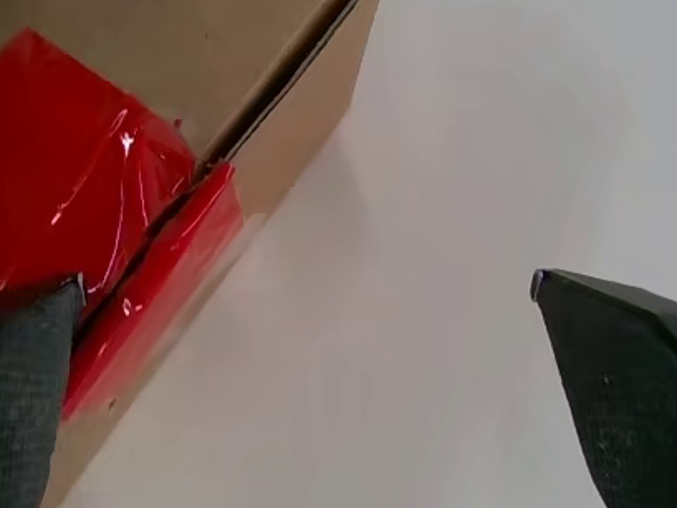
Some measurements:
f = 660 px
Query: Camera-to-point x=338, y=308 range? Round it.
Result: 0.16 m.
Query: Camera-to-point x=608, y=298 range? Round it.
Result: 0.09 m.
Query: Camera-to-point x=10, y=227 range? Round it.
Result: 0.10 m.
